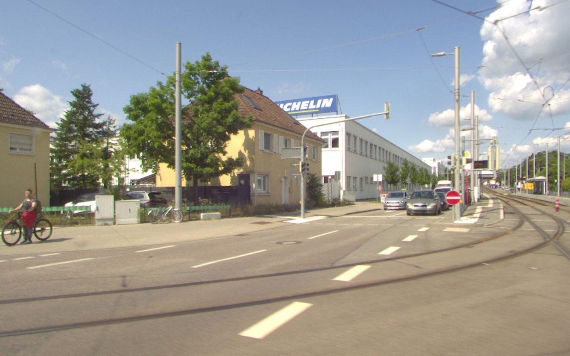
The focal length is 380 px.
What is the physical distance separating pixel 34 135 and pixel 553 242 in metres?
31.6

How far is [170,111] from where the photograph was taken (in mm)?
25171

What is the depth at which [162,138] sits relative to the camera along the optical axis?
79.4 feet

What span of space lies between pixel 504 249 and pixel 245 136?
740 inches

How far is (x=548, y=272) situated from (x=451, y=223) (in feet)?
35.5

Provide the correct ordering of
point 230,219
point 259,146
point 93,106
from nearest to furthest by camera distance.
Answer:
point 230,219, point 259,146, point 93,106

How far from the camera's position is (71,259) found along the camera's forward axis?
9.21 metres

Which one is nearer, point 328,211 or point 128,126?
point 128,126

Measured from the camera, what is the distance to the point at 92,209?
22019 millimetres

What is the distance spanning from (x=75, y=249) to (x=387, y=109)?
16189mm

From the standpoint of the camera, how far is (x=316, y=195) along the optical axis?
33678 millimetres

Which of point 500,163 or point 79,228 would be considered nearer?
point 79,228

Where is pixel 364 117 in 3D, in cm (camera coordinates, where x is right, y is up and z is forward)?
(433, 318, 2112)

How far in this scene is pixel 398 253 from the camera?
932 centimetres

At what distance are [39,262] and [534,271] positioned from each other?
10.6 meters

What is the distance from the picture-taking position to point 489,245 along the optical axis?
34.6 feet

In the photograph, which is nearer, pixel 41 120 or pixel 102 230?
pixel 102 230

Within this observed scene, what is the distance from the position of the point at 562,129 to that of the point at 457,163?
14654 mm

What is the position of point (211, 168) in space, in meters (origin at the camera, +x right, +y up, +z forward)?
(-4.30, 0.57, 22.39)

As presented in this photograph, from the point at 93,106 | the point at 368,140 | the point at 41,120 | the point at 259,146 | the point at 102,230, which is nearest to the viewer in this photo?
the point at 102,230

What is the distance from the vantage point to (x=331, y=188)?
4362cm

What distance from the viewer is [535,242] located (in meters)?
11.2

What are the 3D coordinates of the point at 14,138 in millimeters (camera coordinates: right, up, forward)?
(-19265, 2671, 26761)
